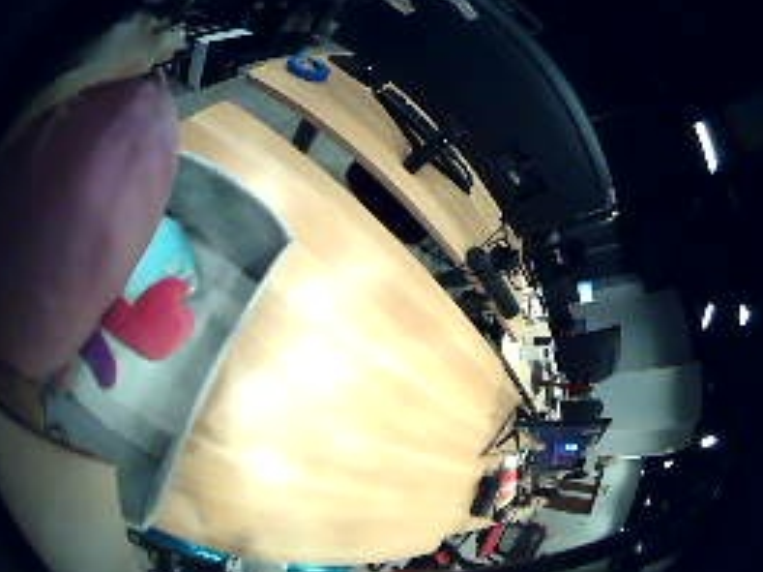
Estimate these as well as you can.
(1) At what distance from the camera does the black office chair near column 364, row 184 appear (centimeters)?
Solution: 84.1 cm
